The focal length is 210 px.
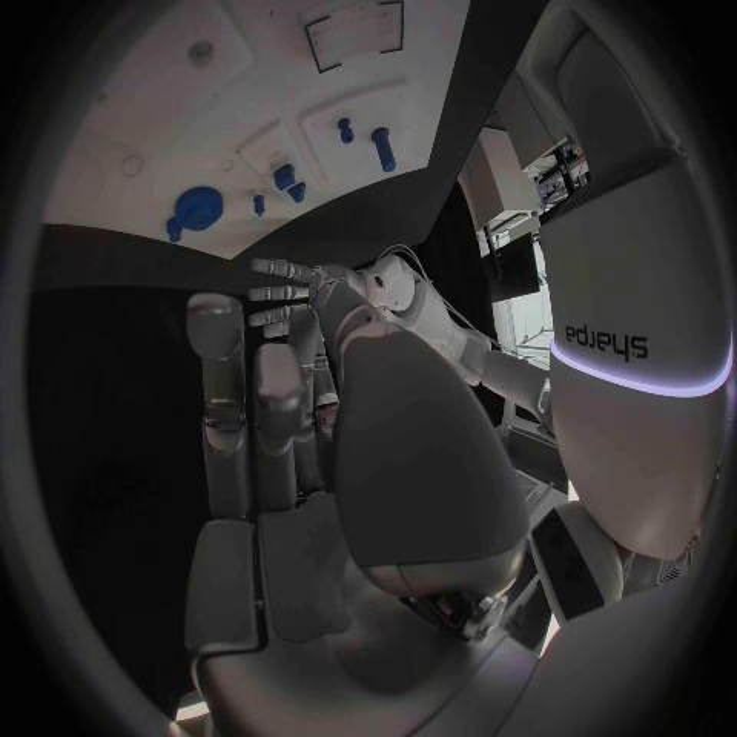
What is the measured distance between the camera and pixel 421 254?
126.1 cm

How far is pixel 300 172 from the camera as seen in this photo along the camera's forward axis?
0.682ft

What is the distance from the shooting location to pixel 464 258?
1.283 metres

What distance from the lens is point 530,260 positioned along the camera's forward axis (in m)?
1.110

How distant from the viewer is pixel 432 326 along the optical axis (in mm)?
497

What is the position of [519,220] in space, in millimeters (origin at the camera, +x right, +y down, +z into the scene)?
(1236, -935, 1203)

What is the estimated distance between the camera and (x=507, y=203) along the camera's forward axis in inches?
40.19

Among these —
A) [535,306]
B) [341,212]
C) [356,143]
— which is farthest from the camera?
[535,306]

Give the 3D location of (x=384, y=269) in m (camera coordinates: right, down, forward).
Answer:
(0.043, -0.159, 0.399)

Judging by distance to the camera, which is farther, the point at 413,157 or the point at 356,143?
the point at 413,157

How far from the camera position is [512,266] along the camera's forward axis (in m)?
1.249

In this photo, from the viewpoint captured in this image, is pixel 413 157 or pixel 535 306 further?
pixel 535 306

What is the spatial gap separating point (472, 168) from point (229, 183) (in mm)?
1542

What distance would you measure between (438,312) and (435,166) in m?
0.277

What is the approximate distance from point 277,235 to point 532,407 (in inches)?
23.92

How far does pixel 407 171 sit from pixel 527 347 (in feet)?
13.194

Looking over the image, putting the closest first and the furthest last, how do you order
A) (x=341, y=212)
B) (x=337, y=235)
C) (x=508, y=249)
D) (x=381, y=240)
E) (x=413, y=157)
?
(x=413, y=157) < (x=341, y=212) < (x=337, y=235) < (x=381, y=240) < (x=508, y=249)

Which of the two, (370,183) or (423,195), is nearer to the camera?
(370,183)

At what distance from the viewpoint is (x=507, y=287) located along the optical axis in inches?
51.69

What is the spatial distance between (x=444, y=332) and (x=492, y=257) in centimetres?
123.8

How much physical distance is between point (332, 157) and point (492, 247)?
1.513 metres

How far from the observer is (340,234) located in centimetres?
43.2

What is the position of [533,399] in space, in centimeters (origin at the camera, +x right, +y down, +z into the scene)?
(38.8, 5.9, 37.7)
